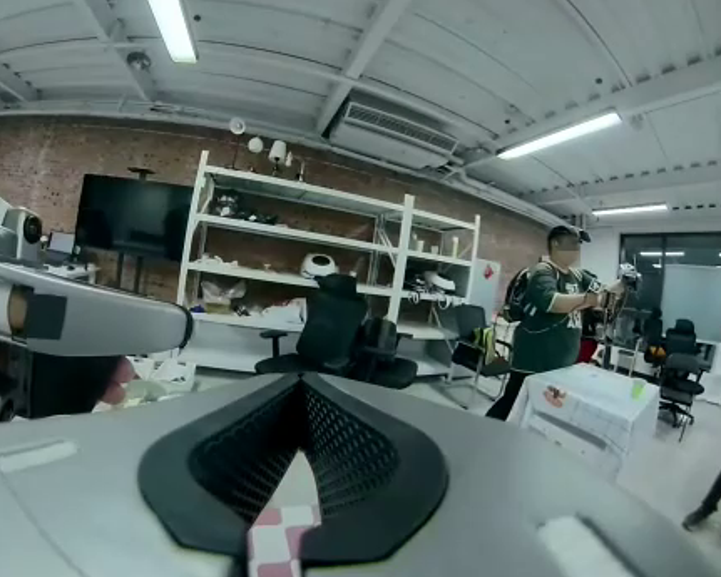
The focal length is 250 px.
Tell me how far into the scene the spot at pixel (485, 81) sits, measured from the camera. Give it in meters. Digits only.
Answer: 1.56
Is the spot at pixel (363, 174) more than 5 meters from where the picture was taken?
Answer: nope
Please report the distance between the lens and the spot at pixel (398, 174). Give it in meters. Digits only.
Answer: 2.88
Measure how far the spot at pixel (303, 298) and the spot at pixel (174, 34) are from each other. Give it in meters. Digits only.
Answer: 2.22
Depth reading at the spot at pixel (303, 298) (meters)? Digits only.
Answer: 2.25
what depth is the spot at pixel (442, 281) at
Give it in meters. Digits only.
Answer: 2.68
